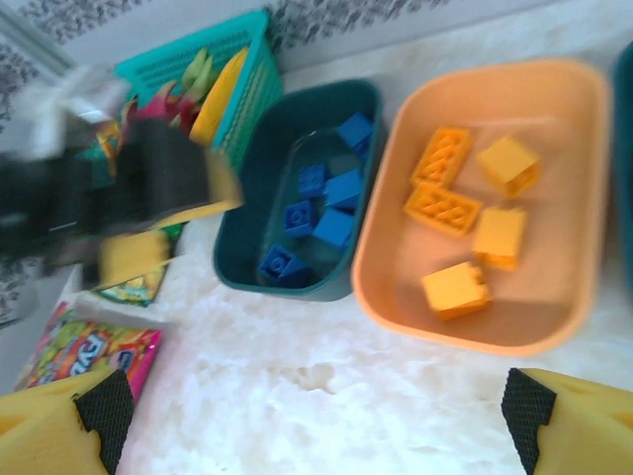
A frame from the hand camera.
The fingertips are 25 cm off the work surface.
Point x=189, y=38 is 10 cm above the work surface.
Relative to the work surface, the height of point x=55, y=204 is 25 cm.
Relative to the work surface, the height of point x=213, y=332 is 0 cm.
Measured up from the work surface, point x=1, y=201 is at 27 cm.
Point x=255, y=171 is 5 cm above the work surface.
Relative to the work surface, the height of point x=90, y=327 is 4 cm.
